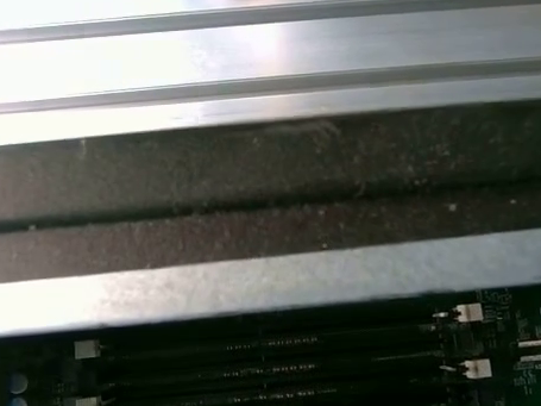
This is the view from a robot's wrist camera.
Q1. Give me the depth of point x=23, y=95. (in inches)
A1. 9.5 in

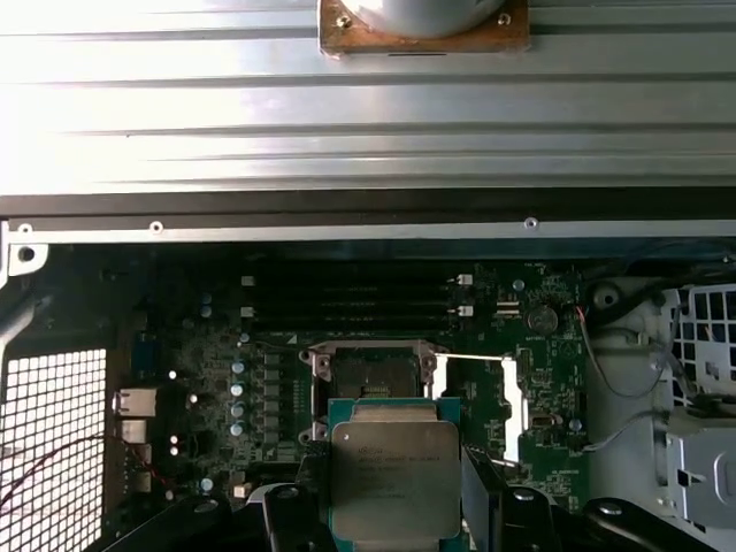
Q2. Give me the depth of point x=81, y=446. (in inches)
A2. 9.9 in

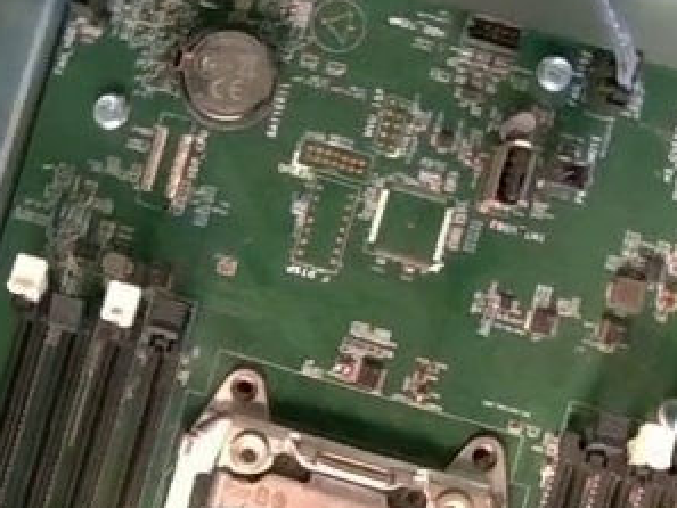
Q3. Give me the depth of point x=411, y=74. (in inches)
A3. 8.1 in

